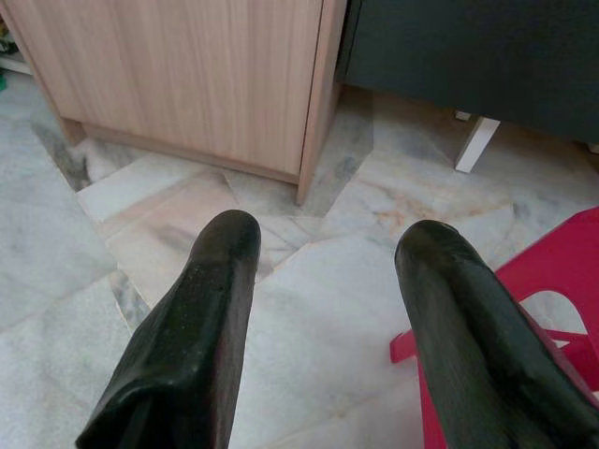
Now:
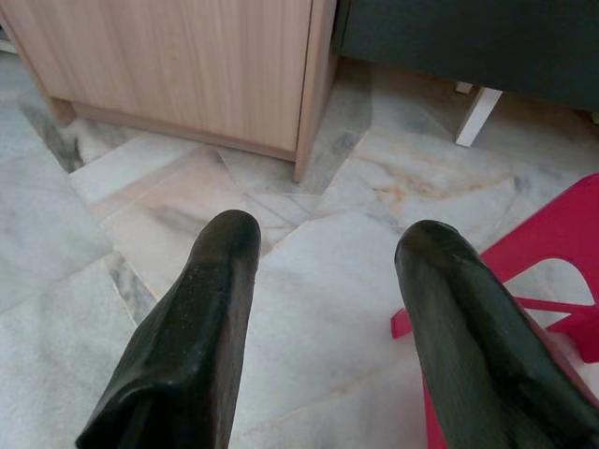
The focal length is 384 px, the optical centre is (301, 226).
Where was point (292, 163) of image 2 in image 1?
[295, 185]
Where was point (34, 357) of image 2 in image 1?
[34, 375]
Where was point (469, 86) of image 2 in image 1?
[468, 115]
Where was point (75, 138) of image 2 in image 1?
[83, 158]
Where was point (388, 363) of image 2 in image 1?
[387, 388]
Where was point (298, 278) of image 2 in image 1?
[298, 300]
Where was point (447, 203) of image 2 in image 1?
hidden
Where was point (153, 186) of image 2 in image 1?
[158, 206]
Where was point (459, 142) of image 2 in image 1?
[458, 168]
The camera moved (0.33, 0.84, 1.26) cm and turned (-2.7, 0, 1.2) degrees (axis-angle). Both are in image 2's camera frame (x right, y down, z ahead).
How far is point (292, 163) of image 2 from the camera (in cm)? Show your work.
Match in image 1: (295, 185)
Lens distortion: small
Corrected for the turn = (295, 185) rotated by (2.7, 0, -1.2) degrees = (294, 167)
Parallax in y = 167 − 163 = 4 px, too small to triangulate
Depth by eye ≈ 89.9 cm
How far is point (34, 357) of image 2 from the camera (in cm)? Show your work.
Match in image 1: (34, 375)
Lens distortion: small
Corrected for the turn = (34, 375) rotated by (2.7, 0, -1.2) degrees = (42, 360)
Parallax in x = 42 − 34 = 8 px, too small to triangulate
Depth by eye ≈ 60.7 cm
